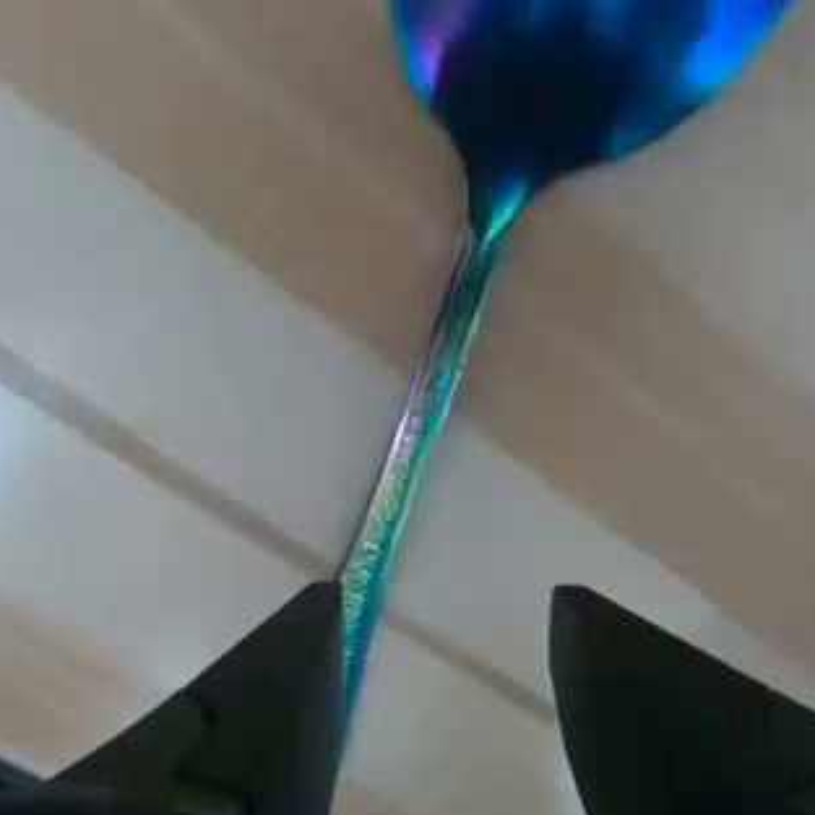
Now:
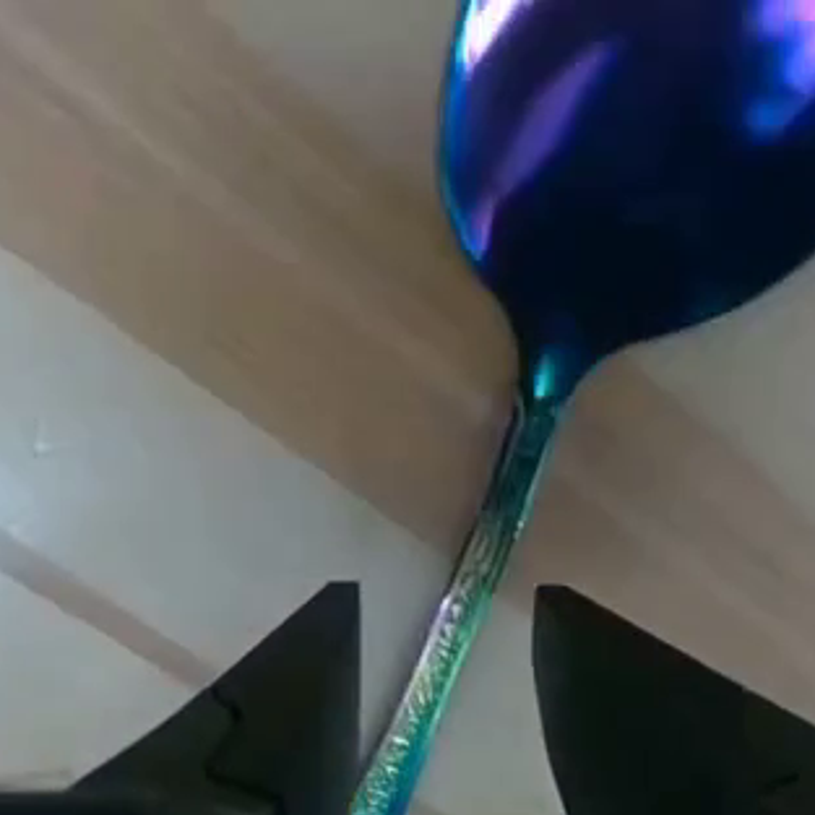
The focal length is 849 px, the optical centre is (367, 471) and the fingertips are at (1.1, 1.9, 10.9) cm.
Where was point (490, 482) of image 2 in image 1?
[442, 305]
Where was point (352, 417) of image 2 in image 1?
[322, 249]
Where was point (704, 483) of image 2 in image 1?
[633, 305]
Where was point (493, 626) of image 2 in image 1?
[450, 440]
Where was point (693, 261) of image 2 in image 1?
[615, 95]
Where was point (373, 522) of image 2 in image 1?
[341, 342]
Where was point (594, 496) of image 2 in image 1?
[537, 317]
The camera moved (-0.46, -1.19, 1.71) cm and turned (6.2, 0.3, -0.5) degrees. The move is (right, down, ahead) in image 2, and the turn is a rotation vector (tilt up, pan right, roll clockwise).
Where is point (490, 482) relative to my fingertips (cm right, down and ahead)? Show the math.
Match in image 1: (442, 305)
Lens distortion: small
Without the rotation = (442, 305) rotated by (-6.2, -0.3, 0.5) degrees = (437, 399)
Shift in y = 399 - 482 = -83 px
Pixels from centre = 399 - 471 = -72 px
Depth = (focal length * move down - pixels from centre * move ahead) / shift = (849 * (-1.19) - (-72) * 1.71) / (-83) = (-1010.31 - (-123.12)) / (-83) = -887.19 / (-83) = 10.7 cm
Right of the camera = (x - centre x) * depth / focal length = (490 - 367) * 10.7 / 849 = 1.6 cm
Down from the camera = (y - centre y) * depth / focal length = (482 - 471) * 10.7 / 849 = 0.1 cm
From the fingertips = (right, down, depth) - fingertips = (1.6, 0.1, 10.7) - (1.1, 1.9, 10.9) = (0.5, -1.8, -0.2) cm
Would the fingertips close on that exact spot? maybe
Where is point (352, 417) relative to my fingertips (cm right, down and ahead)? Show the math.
Match in image 1: (322, 249)
Lens distortion: small
Without the rotation = (322, 249) rotated by (-6.2, -0.3, 0.5) degrees = (320, 344)
Shift in y = 344 - 417 = -73 px
Pixels from centre = 344 - 471 = -127 px
Depth = (focal length * move down - pixels from centre * move ahead) / shift = (849 * (-1.19) - (-127) * 1.71) / (-73) = (-1010.31 - (-217.17)) / (-73) = -793.14 / (-73) = 10.9 cm
Right of the camera = (x - centre x) * depth / focal length = (352 - 367) * 10.9 / 849 = -0.2 cm
Down from the camera = (y - centre y) * depth / focal length = (417 - 471) * 10.9 / 849 = -0.7 cm
From the fingertips = (right, down, depth) - fingertips = (-0.2, -0.7, 10.9) - (1.1, 1.9, 10.9) = (-1.3, -2.6, 0.0) cm
Would the fingertips close on that exact spot? no
